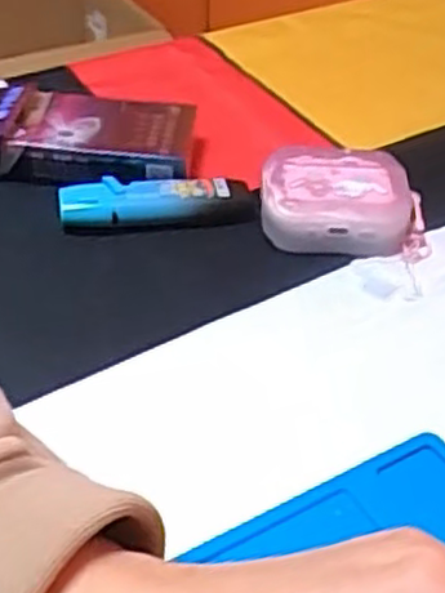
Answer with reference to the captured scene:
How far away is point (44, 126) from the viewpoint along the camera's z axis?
1.428ft

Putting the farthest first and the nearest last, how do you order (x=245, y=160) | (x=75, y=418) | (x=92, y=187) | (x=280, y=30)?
(x=280, y=30) > (x=245, y=160) > (x=92, y=187) > (x=75, y=418)

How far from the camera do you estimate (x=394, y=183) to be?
397 mm

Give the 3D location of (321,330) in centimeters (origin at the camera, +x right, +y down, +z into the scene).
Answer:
(4.0, 1.4, 36.3)

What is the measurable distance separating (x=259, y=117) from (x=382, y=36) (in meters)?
0.14

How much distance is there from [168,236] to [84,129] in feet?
0.23

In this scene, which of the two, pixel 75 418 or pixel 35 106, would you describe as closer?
pixel 75 418

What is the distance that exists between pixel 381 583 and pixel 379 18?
45.5 cm

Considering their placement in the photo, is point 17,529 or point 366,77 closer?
point 17,529

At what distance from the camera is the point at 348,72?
1.843 ft

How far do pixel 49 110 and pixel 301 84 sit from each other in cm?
17.5

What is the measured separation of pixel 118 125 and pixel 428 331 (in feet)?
0.59

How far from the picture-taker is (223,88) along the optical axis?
0.49 metres

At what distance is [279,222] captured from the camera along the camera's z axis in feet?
1.29

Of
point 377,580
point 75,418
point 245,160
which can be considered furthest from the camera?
point 245,160

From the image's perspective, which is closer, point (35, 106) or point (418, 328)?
point (418, 328)

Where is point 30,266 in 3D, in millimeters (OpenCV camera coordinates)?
(-82, -13, 403)

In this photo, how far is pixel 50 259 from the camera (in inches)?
15.86

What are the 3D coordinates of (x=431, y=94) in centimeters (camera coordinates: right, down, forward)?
(13.2, -12.7, 56.9)

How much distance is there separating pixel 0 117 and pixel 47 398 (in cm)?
16.4

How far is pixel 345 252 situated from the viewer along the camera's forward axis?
392 millimetres

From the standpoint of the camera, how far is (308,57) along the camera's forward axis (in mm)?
558

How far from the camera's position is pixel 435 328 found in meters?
0.36
